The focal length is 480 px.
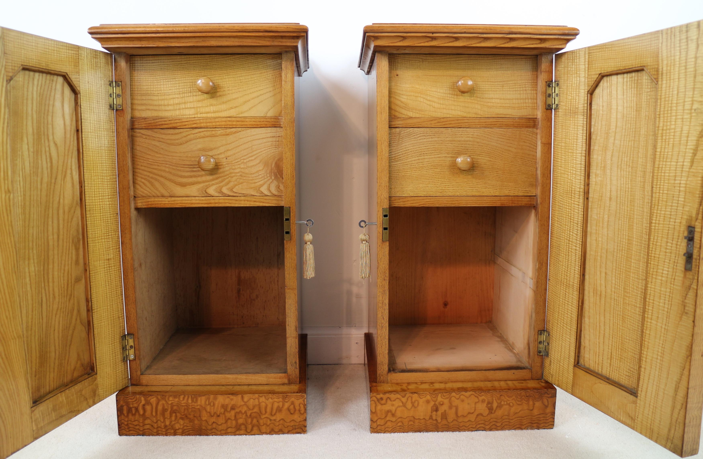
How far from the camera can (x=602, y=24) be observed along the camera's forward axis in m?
1.80

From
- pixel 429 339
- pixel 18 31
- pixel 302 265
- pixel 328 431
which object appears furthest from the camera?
pixel 302 265

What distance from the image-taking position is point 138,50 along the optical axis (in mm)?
1279

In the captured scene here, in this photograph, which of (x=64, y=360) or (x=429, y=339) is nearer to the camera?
(x=64, y=360)

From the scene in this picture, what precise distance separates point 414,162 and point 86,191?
879 mm

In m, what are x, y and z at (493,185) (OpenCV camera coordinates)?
(0.40, -0.13, 1.37)

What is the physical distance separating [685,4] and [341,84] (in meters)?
1.31

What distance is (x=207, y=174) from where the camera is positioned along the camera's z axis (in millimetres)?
1330

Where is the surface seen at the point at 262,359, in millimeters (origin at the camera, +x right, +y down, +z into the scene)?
(-288, 420, 1550)

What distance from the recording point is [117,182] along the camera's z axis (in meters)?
1.33

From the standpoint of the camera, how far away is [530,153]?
1.36 meters

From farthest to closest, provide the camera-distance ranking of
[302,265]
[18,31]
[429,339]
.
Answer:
[302,265], [429,339], [18,31]

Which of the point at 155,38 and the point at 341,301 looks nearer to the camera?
the point at 155,38

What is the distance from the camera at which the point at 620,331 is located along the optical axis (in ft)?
3.87

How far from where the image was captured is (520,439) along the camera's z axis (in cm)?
138

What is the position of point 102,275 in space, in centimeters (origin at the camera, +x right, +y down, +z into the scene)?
(-68, 13, 131)

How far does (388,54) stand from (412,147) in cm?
26

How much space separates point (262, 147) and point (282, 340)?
0.75 m

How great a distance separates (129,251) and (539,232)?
1.17 meters

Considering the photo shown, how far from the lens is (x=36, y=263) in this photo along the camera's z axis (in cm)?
114

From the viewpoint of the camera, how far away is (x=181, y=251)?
184 cm

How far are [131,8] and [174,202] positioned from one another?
34.8 inches
